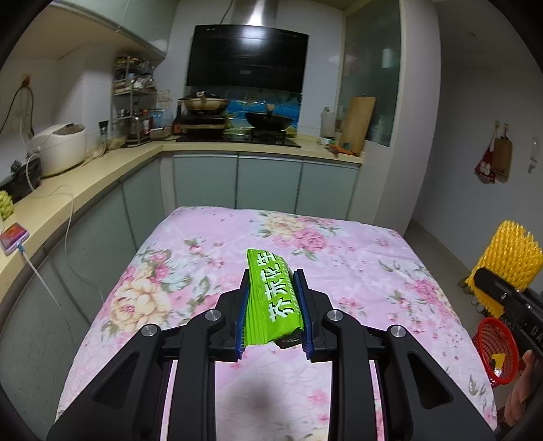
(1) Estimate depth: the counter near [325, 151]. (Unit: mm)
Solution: Roughly 1194 mm
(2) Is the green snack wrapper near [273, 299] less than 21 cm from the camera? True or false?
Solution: True
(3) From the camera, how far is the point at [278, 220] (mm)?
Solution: Roughly 523 mm
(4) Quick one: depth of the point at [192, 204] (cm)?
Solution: Roughly 117.2 cm
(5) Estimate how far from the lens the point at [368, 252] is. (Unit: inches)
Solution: Roughly 17.7 in
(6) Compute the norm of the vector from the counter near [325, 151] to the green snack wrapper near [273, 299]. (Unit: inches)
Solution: Roughly 49.3 in
